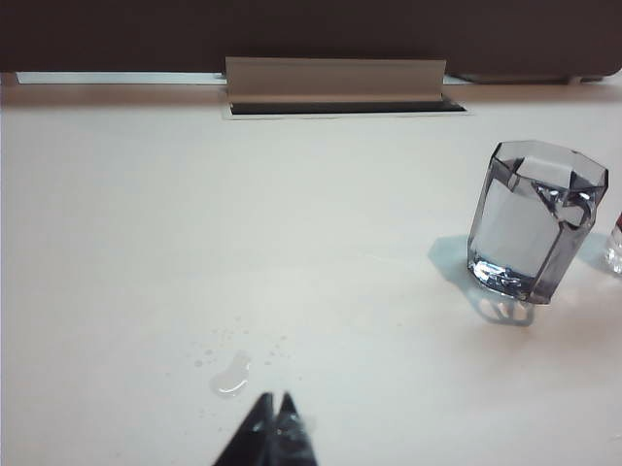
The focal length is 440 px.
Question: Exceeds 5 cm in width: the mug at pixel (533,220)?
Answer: Yes

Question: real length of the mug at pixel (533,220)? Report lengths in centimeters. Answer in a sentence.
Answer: The actual length of the mug at pixel (533,220) is close to 12.1 cm.

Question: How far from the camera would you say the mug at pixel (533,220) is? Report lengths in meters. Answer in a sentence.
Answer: From the viewpoint of this photo, the mug at pixel (533,220) is 0.298 m away.

